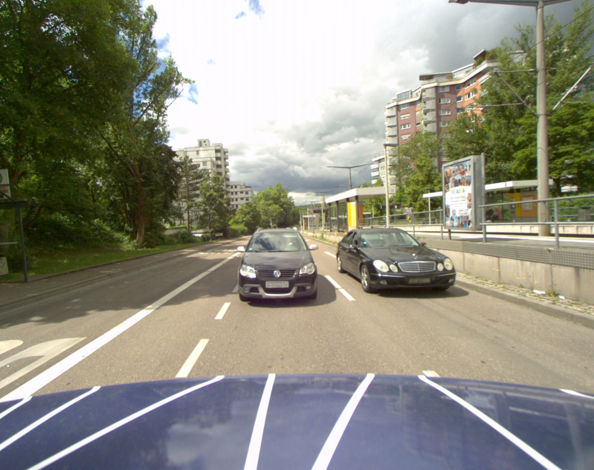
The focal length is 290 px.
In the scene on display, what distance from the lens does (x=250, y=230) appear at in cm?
6798

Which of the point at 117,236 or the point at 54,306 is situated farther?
the point at 117,236

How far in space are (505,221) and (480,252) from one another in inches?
669

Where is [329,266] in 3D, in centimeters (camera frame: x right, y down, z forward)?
(123, 129, 1218)

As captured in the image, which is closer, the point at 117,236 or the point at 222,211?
the point at 117,236

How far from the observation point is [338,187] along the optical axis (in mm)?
41268

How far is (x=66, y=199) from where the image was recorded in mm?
18004

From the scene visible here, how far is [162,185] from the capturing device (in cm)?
2258

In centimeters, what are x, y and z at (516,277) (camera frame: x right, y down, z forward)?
(433, 84, 629)

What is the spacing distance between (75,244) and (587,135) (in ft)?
157

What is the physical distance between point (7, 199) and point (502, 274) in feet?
44.4

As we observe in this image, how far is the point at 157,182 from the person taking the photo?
2258 centimetres

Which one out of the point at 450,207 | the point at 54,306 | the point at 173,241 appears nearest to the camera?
the point at 54,306

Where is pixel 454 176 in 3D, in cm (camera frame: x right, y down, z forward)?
(418, -158, 826)

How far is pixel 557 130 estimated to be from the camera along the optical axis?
3358 centimetres

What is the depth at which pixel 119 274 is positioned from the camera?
10.1 metres

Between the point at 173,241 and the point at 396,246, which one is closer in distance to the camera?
the point at 396,246

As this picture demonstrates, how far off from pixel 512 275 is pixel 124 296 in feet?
29.5

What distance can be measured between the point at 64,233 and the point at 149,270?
10.9 metres

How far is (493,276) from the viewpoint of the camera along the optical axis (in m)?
6.96

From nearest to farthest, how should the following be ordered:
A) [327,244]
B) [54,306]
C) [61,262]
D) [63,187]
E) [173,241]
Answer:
[54,306] → [61,262] → [63,187] → [327,244] → [173,241]

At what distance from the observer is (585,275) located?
4969 millimetres

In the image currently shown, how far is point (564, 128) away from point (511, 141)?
10.5 m
